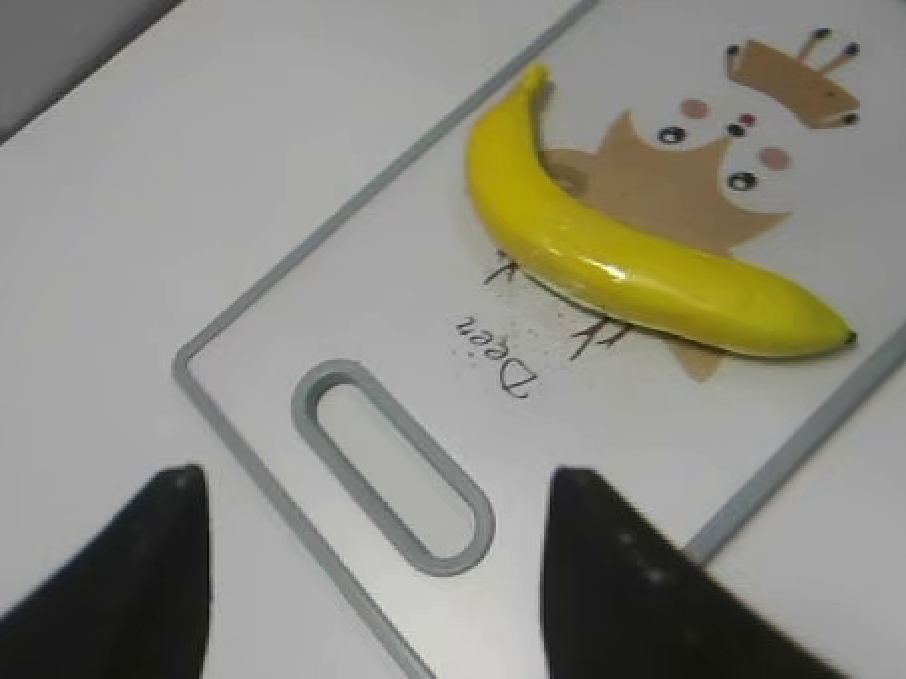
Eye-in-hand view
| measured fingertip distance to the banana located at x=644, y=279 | 0.287 m. |
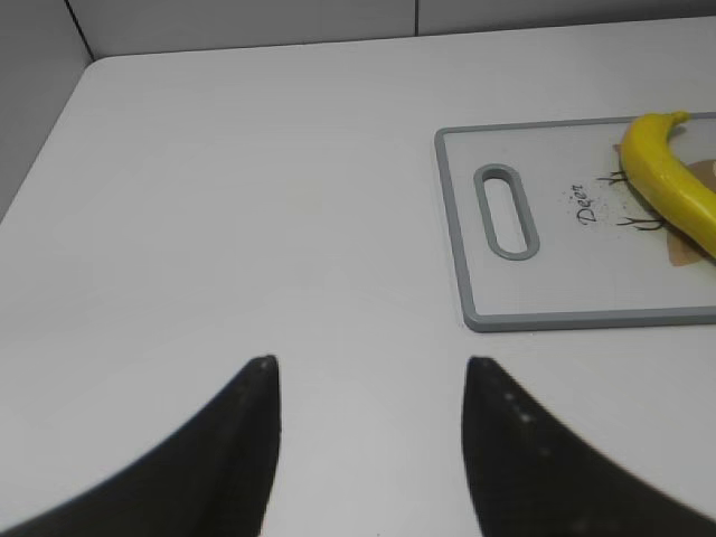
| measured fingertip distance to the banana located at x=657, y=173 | 0.396 m. |
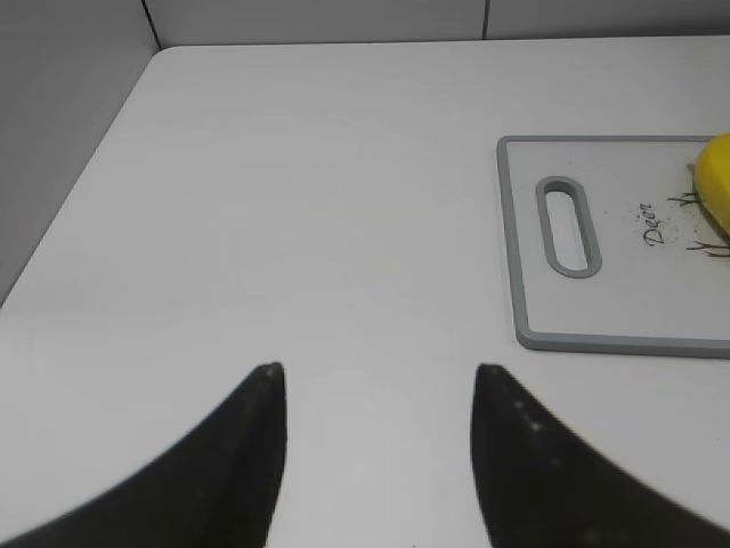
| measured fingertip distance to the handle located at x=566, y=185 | 0.409 m. |
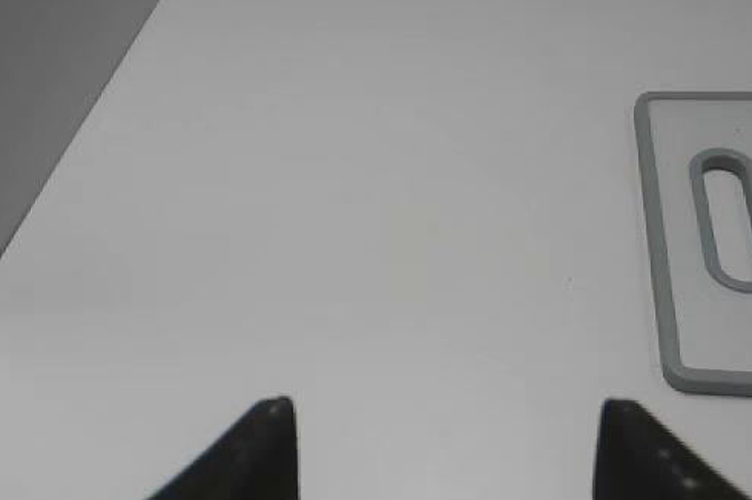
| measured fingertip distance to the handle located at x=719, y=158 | 0.407 m. |
